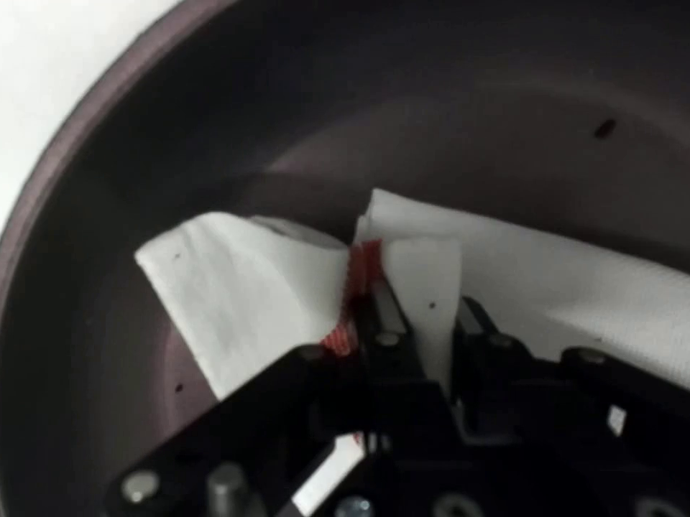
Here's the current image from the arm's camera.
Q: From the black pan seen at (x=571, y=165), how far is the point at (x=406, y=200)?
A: Roughly 6 cm in a straight line.
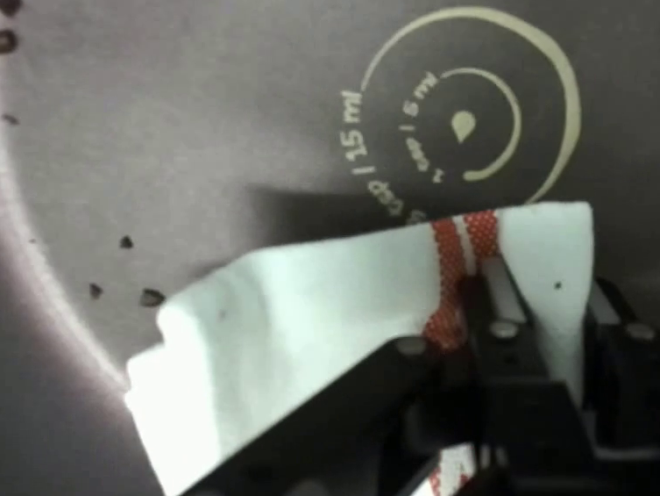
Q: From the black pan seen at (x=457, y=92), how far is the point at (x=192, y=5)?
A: Roughly 7 cm in a straight line.
